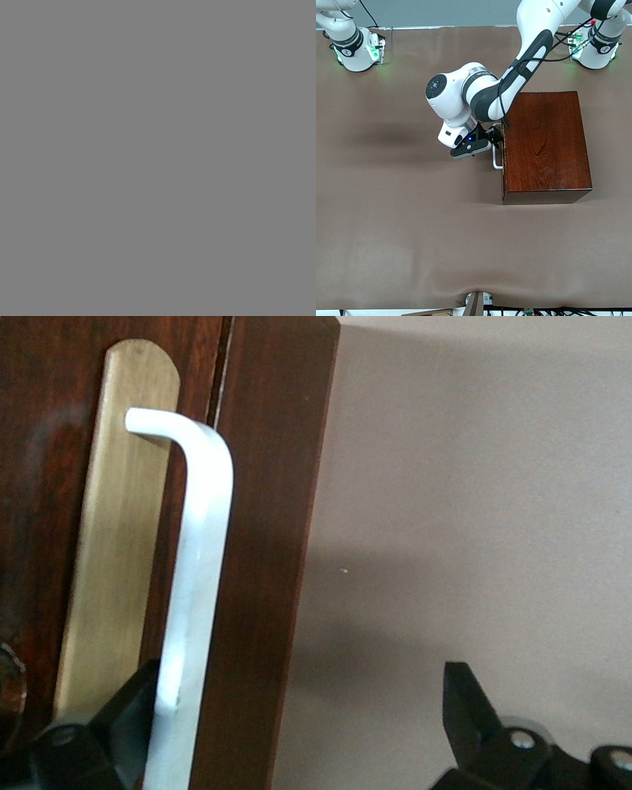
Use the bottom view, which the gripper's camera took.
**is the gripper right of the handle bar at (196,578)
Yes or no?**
Yes

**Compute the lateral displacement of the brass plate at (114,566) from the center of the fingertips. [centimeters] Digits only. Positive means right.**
-5.6

